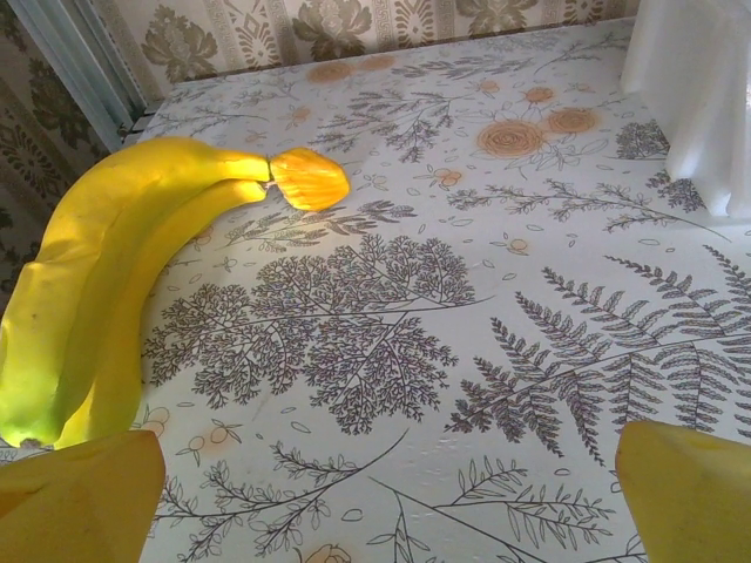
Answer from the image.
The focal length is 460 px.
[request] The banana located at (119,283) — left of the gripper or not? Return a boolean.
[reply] true
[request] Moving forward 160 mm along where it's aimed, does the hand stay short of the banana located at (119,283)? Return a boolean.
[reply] false
